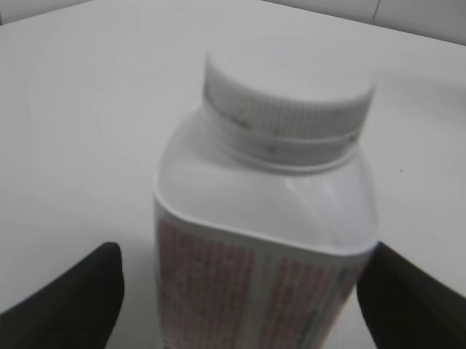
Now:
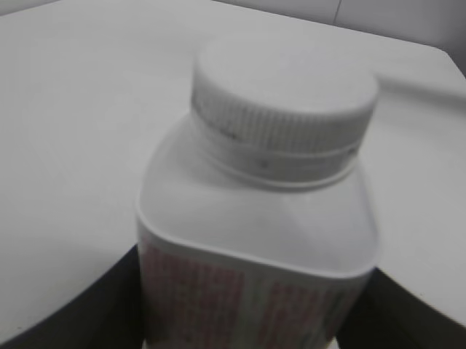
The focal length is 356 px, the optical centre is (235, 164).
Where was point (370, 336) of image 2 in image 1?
on the gripper
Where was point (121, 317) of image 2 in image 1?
on the gripper
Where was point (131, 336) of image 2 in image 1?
on the gripper
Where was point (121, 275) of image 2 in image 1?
on the gripper
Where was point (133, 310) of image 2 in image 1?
on the gripper
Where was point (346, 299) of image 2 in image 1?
on the gripper
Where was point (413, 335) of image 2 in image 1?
on the gripper
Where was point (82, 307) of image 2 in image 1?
on the gripper
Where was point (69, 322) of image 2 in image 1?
on the gripper
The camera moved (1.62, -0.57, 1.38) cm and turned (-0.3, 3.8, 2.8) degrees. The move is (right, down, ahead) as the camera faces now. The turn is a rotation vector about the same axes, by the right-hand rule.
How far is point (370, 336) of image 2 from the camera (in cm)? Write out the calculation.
Same point in image 1: it moves with the camera, so can't triangulate
Depth ≈ 8.4 cm
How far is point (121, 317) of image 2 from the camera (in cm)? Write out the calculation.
Same point in image 1: it moves with the camera, so can't triangulate
Depth ≈ 8.8 cm
